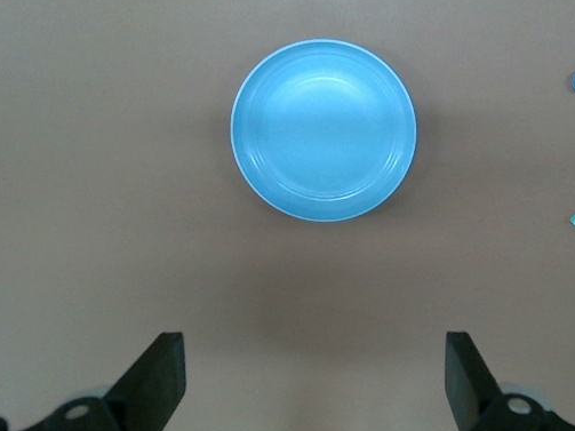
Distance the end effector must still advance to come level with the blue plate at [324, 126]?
roughly 0.335 m
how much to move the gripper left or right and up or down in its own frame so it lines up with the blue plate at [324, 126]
left 0.013 m; up 0.086 m
